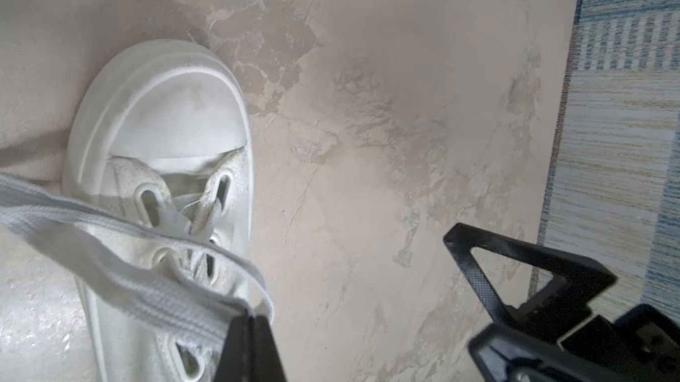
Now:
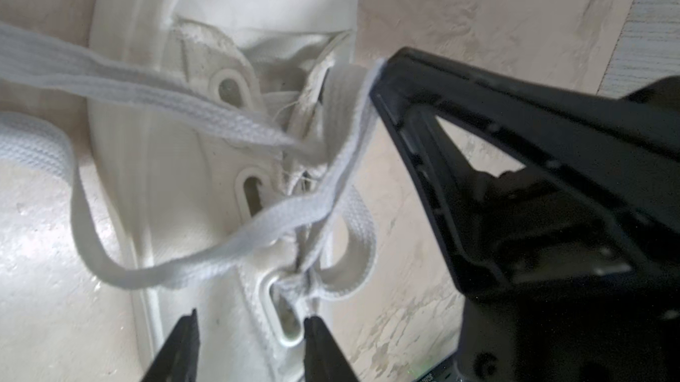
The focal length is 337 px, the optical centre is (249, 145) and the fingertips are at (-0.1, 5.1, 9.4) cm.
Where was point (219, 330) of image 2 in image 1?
[141, 375]
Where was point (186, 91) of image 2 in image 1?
[100, 213]
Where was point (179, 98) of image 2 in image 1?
[96, 218]
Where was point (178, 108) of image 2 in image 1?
[96, 223]
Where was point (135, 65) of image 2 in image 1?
[75, 194]
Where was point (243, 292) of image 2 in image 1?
[156, 343]
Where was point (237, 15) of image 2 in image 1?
[151, 150]
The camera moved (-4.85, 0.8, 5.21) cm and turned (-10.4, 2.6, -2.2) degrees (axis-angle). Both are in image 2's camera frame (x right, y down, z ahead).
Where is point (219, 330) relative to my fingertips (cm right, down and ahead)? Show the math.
In image 1: (141, 375)
Lens distortion: small
Without the rotation = (141, 375) rotated by (10.4, -2.6, 2.2) degrees = (128, 293)
Parallax in x = 128 - 219 = -91 px
Pixels from centre = 128 - 249 = -121 px
Depth = (focal length · move right - pixels from centre · move ahead) / parallax = (337 · (-4.85) - (-121) · 5.21) / (-91) = (-1634.45 - (-630.41)) / (-91) = -1004.04 / (-91) = 11.0 cm
Right of the camera ≈ -1.0 cm
Down from the camera ≈ 5.7 cm
Offset = (right, down, depth) - fingertips = (-1.0, 5.7, 11.0) - (-0.1, 5.1, 9.4) = (-0.9, 0.6, 1.6) cm
Between the fingers? maybe
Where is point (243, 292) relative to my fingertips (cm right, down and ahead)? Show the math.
In image 1: (156, 343)
Lens distortion: small
Without the rotation = (156, 343) rotated by (10.4, -2.6, 2.2) degrees = (142, 266)
Parallax in x = 142 - 243 = -101 px
Pixels from centre = 142 - 249 = -107 px
Depth = (focal length · move right - pixels from centre · move ahead) / parallax = (337 · (-4.85) - (-107) · 5.21) / (-101) = (-1634.45 - (-557.47)) / (-101) = -1076.98 / (-101) = 10.7 cm
Right of the camera ≈ -0.2 cm
Down from the camera ≈ 4.4 cm
Offset = (right, down, depth) - fingertips = (-0.2, 4.4, 10.7) - (-0.1, 5.1, 9.4) = (-0.1, -0.7, 1.3) cm
Between the fingers? maybe
